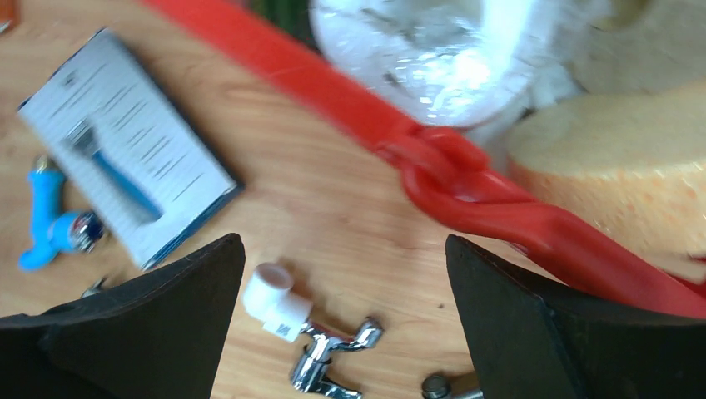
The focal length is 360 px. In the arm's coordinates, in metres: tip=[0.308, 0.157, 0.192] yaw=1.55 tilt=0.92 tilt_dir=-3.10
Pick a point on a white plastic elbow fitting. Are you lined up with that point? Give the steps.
White plastic elbow fitting: at (273, 303)
Spot straight below the gripper: (362, 225)
Error right in the image ≈ -0.072 m
Error up in the image ≈ -0.063 m
Image right, in the arm's axes = (cos(yaw), sin(yaw)) = (cos(1.55), sin(1.55)) = (0.021, 1.000)
Image up, in the arm's axes = (-sin(yaw), cos(yaw)) = (-1.000, 0.021)
Move = error right * image right + error up * image up = -0.072 * (0.021, 1.000) + (-0.063) * (-1.000, 0.021) = (0.061, -0.073) m
New position = tip + move = (0.308, 0.157) + (0.061, -0.073) = (0.369, 0.084) m
Distance to move = sqrt(0.061^2 + (-0.073)^2) = 0.095 m
Lined up (within 0.02 m)? 0.095 >= 0.02, so no
